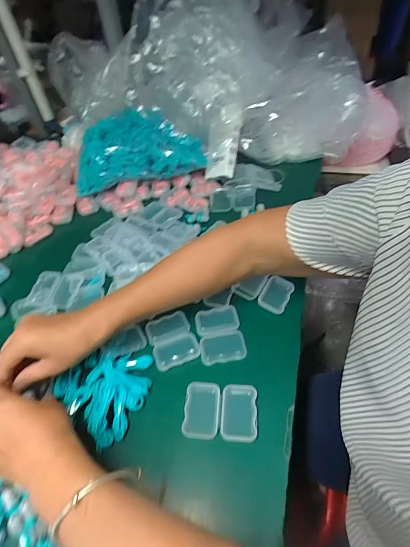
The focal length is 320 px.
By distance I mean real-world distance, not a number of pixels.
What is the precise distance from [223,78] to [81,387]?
2.068 ft

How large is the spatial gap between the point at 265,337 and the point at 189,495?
189 mm

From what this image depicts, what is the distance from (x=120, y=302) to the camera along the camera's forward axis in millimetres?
346

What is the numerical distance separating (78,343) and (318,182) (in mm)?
702

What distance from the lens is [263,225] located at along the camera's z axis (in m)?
0.352

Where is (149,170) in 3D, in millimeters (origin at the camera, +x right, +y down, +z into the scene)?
(-108, -201, 619)

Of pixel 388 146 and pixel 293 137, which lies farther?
pixel 388 146

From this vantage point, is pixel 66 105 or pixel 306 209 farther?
pixel 66 105

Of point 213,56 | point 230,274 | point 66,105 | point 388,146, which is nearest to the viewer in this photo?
point 230,274

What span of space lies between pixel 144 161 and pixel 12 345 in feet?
1.357

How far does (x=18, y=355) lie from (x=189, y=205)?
0.384 m

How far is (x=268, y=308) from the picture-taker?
0.424 meters

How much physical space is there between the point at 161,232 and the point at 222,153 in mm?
204

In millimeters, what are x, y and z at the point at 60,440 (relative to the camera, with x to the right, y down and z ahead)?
(-119, 138, 261)

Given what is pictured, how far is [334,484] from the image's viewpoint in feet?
1.571

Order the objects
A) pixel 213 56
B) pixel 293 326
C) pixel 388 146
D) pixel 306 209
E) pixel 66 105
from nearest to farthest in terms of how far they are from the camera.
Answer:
1. pixel 306 209
2. pixel 293 326
3. pixel 213 56
4. pixel 388 146
5. pixel 66 105

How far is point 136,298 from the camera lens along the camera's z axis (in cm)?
34.6

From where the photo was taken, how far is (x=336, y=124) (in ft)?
2.079

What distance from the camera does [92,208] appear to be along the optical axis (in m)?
0.642

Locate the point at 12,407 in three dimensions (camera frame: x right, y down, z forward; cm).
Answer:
(-16.9, 11.8, 27.8)

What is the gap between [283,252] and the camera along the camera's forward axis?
0.352m

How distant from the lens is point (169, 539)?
203mm

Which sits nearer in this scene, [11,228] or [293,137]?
[11,228]
